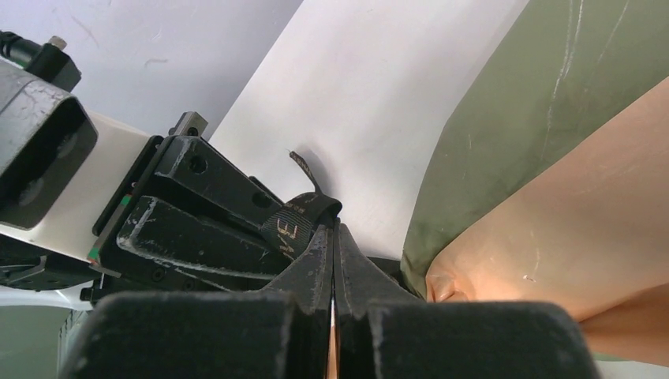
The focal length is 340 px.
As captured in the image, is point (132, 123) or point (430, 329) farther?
point (132, 123)

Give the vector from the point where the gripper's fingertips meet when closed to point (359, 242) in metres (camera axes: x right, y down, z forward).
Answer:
(0.024, 0.036, 0.192)

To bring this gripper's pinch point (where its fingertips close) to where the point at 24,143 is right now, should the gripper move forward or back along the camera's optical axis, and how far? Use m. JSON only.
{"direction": "back", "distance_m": 0.051}

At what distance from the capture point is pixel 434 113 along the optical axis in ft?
1.078

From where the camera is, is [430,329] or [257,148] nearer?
[430,329]

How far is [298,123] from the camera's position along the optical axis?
45.6 centimetres

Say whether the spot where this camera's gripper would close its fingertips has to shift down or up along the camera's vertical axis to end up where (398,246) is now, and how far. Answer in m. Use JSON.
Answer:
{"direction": "down", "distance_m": 0.036}

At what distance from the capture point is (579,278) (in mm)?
155

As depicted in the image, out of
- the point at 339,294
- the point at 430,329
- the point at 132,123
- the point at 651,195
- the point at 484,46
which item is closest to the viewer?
the point at 430,329

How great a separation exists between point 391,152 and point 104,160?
0.851 feet

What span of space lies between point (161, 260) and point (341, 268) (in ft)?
0.253

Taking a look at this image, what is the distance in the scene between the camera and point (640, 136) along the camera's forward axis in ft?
0.440

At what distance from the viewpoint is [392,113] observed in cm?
36.1

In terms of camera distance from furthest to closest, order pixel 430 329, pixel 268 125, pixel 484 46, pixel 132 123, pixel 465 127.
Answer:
pixel 132 123 → pixel 268 125 → pixel 484 46 → pixel 465 127 → pixel 430 329

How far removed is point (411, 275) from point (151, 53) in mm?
533

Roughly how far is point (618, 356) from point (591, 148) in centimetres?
10.9

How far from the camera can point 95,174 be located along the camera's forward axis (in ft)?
0.447

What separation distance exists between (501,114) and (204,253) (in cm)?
18.3

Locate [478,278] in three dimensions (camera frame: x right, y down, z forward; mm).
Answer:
(80, 50, 193)

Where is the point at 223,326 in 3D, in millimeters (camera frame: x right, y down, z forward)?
(-10, 13, 31)

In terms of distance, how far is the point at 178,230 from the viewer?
0.431 ft

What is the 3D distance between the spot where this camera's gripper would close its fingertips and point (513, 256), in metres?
0.095

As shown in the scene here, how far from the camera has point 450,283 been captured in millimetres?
215

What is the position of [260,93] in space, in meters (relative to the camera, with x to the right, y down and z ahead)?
(-0.122, -0.152, 0.539)

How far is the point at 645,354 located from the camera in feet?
0.528

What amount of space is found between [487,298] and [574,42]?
14.9cm

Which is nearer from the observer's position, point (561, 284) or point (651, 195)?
point (651, 195)
